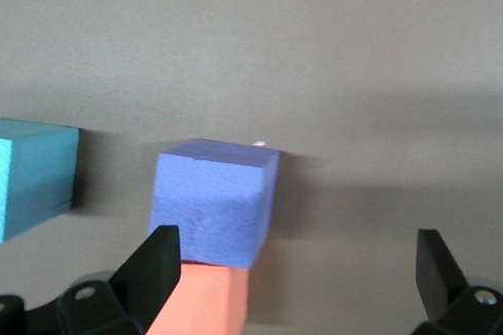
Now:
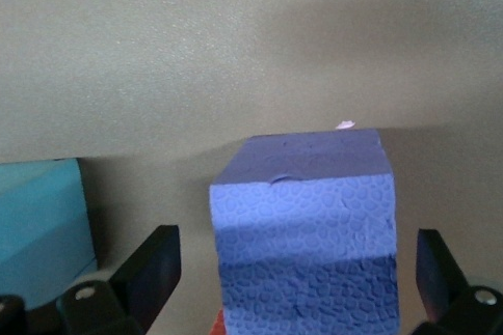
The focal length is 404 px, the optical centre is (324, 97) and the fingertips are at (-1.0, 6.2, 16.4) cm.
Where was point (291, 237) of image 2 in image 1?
[197, 193]
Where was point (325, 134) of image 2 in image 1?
[244, 146]
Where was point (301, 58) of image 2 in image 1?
[241, 95]
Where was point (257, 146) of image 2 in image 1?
[198, 143]
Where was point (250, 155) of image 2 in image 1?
[192, 146]
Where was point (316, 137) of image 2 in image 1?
[237, 146]
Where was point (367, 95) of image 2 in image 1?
[278, 128]
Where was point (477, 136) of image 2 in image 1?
[343, 167]
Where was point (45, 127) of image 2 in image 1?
[64, 103]
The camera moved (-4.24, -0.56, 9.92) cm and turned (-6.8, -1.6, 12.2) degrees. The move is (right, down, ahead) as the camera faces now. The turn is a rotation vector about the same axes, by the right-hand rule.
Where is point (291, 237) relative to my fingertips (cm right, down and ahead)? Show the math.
In image 1: (197, 193)
Lens distortion: small
Without the rotation = (197, 193) rotated by (6.8, 1.6, -12.2) degrees = (229, 166)
Parallax in y = 166 - 237 = -71 px
Pixels from centre = 166 - 97 = 69 px
Depth = (focal length × move down - pixels from centre × move ahead) / parallax = (404 × (-0.56) - 69 × 9.92) / (-71) = (-226.24 - 684.48) / (-71) = -910.72 / (-71) = 12.8 cm
Right of the camera = (x - centre x) × depth / focal length = (291 - 324) × 12.8 / 404 = -1.0 cm
Down from the camera = (y - centre y) × depth / focal length = (237 - 97) × 12.8 / 404 = 4.4 cm
Offset = (right, down, depth) - fingertips = (-1.0, 4.4, 12.8) - (-1.0, 6.2, 16.4) = (0.0, -1.8, -3.6) cm
Between the fingers? no
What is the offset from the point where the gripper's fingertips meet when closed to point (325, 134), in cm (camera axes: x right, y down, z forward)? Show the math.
In image 1: (244, 146)
Lens distortion: small
Without the rotation = (244, 146) rotated by (6.8, 1.6, -12.2) degrees = (263, 112)
Parallax in x = 263 - 325 = -62 px
Pixels from centre = 263 - 324 = -61 px
Depth = (focal length × move right - pixels from centre × move ahead) / parallax = (404 × (-4.24) - (-61) × 9.92) / (-62) = (-1712.96 - (-605.12)) / (-62) = -1107.84 / (-62) = 17.9 cm
Right of the camera = (x - centre x) × depth / focal length = (325 - 324) × 17.9 / 404 = 0.0 cm
Down from the camera = (y - centre y) × depth / focal length = (134 - 97) × 17.9 / 404 = 1.6 cm
Offset = (right, down, depth) - fingertips = (0.0, 1.6, 17.9) - (-1.0, 6.2, 16.4) = (1.0, -4.6, 1.5) cm
Between the fingers? no
